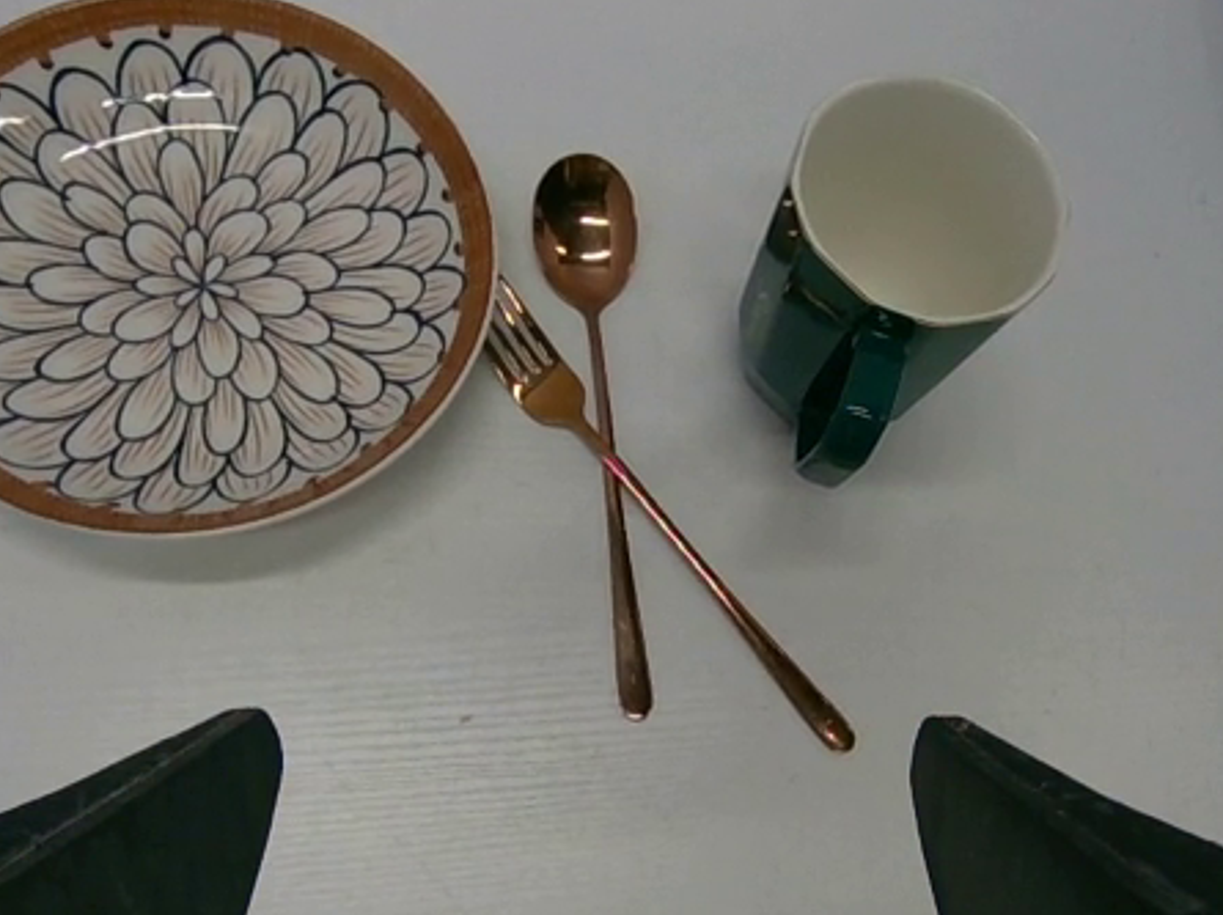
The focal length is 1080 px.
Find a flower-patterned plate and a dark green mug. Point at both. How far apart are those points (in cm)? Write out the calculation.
Flower-patterned plate: pixel (171, 267), depth ≈ 38.3 cm
Dark green mug: pixel (916, 223), depth ≈ 32.3 cm
Difference across the image ≈ 25.2 cm
Depth difference = 38.3 − 32.3 = 6.0 cm
Total distance = √(difference across the image² + depth difference²) = √(25.2² + 6.0²) = 25.9 cm
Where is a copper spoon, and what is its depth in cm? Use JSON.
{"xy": [586, 232], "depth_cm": 39.1}
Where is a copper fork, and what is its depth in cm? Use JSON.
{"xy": [540, 377], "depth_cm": 39.0}
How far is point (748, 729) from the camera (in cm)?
37.0
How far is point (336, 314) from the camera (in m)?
0.388
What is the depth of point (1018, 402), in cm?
41.6
